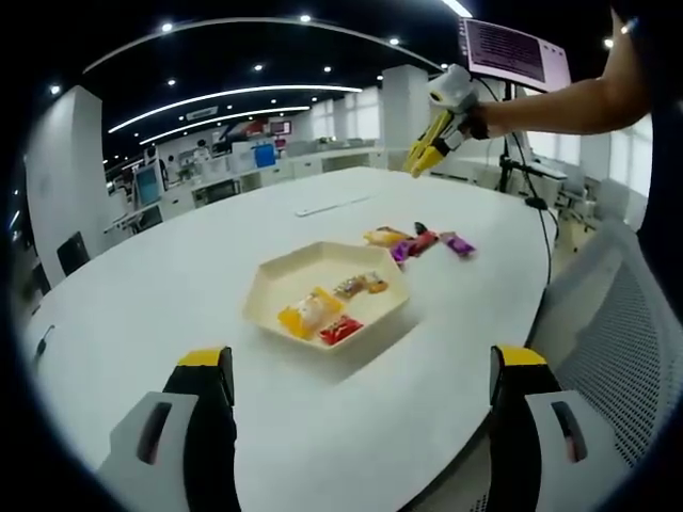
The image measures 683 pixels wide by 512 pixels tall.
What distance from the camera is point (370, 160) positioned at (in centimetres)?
314.5

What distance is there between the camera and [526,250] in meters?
0.391

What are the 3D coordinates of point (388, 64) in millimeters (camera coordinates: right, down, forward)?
(696, -4017, 3462)

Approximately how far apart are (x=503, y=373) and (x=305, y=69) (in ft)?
18.732

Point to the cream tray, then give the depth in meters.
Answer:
(286, 280), 0.338 meters

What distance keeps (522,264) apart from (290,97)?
281.14 inches

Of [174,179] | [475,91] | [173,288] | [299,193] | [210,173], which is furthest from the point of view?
[174,179]

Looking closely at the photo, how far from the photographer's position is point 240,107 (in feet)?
15.871

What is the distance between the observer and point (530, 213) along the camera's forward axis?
58.8 centimetres

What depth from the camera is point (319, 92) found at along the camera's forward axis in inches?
204.62

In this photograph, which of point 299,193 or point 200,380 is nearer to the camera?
point 200,380

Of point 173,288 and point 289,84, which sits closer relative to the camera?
point 173,288

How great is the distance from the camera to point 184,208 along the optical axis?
173.2cm

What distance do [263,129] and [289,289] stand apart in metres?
7.088

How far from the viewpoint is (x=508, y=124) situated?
10.78 inches

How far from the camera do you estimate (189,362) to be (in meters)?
0.070

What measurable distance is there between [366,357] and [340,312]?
0.071m

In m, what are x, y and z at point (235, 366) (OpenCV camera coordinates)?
(-0.134, 0.124, 0.202)
